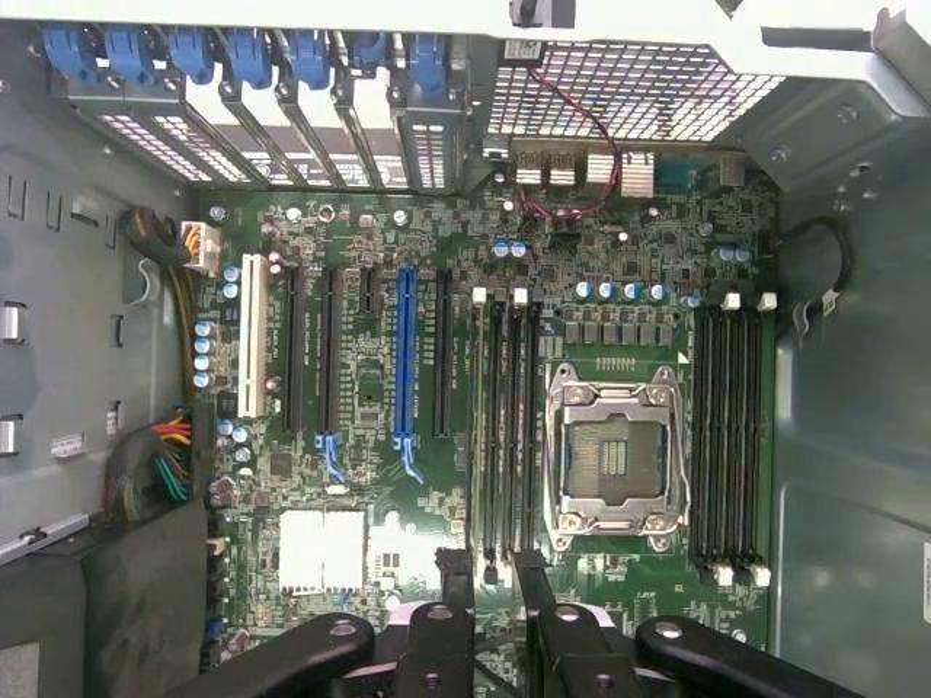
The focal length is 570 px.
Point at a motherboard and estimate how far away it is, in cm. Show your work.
Position in the image: (434, 371)
Edge pixels: (219, 421), (772, 409)
Span in the image = √((772 - 219)² + (421 - 409)²) = 553 px
Physical span ≈ 30.8 cm
Depth = focal length × physical span / span in the image = 570 × 30.8 / 553 = 31.7 cm
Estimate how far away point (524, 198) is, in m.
0.320
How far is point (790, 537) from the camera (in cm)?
30.9
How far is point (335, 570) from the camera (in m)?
0.308
